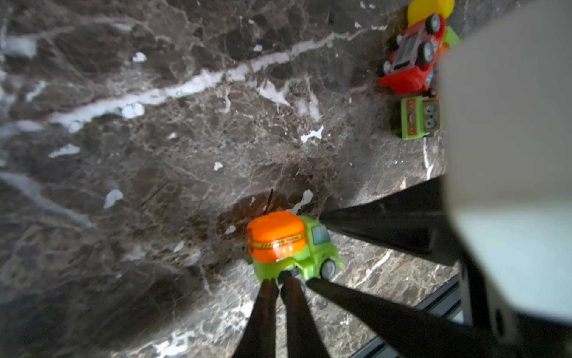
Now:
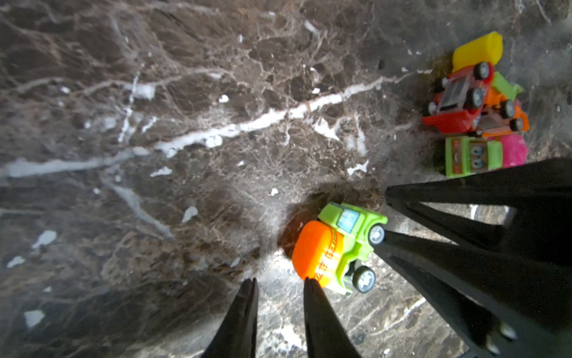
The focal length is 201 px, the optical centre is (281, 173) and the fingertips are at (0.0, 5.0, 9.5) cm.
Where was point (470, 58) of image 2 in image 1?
[423, 11]
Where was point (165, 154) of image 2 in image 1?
[67, 129]
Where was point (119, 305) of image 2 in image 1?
[34, 311]
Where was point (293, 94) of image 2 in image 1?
[230, 52]
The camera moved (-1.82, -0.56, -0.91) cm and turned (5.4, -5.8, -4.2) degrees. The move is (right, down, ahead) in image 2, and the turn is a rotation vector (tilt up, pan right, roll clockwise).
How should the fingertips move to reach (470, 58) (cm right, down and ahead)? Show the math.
Same point in image 1: (423, 11)
Lens distortion: small, but non-square pixels can throw off triangulation
Estimated depth ≈ 15.0 cm
Right of the camera ≈ 14.2 cm
Down from the camera ≈ -8.1 cm
Offset = (right, down, depth) - fingertips = (14.2, -8.1, 15.0) - (0.0, 5.0, 9.5) = (14.2, -13.1, 5.5) cm
Between the fingers? no
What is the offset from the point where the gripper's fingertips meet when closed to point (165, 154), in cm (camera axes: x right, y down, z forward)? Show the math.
Same point in image 1: (67, 129)
Lens distortion: small
Without the rotation = (67, 129) rotated by (-5.4, 5.8, 4.2) degrees = (112, 139)
Disparity in x = 112 - 165 = -53 px
Pixels from centre = 112 - 281 = -169 px
Depth = (focal length · move right - pixels from centre · move ahead) / disparity = (201 · (-1.82) - (-169) · (-0.91)) / (-53) = (-365.82 - 153.79) / (-53) = -519.61 / (-53) = 9.8 cm
Right of the camera = (x - centre x) · depth / focal length = (165 - 281) · 9.8 / 201 = -5.7 cm
Down from the camera = (y - centre y) · depth / focal length = (154 - 173) · 9.8 / 201 = -0.9 cm
Offset = (right, down, depth) - fingertips = (-5.7, -0.9, 9.8) - (0.0, 5.0, 9.5) = (-5.7, -5.9, 0.3) cm
Between the fingers? no
